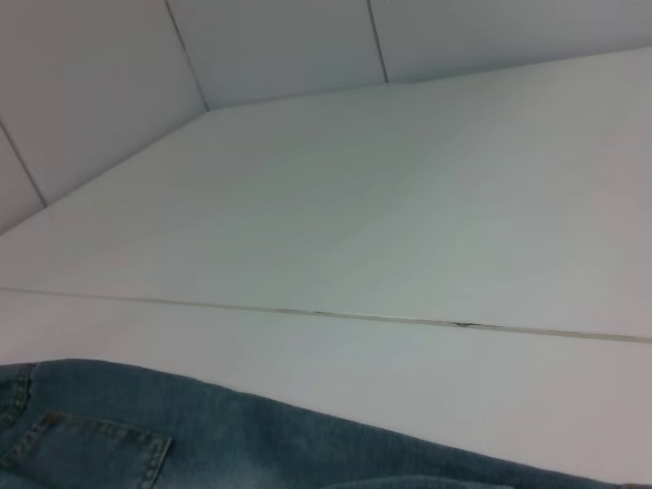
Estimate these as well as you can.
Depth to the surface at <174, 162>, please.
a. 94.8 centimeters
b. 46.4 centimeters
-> a. 94.8 centimeters
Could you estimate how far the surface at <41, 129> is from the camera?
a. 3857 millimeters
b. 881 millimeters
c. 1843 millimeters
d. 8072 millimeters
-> b. 881 millimeters
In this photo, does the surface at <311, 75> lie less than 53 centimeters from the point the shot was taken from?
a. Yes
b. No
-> b. No
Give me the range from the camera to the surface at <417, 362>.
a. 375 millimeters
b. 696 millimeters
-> a. 375 millimeters
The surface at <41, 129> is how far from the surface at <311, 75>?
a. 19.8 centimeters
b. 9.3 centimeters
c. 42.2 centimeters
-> c. 42.2 centimeters
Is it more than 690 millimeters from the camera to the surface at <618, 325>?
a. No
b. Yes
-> a. No
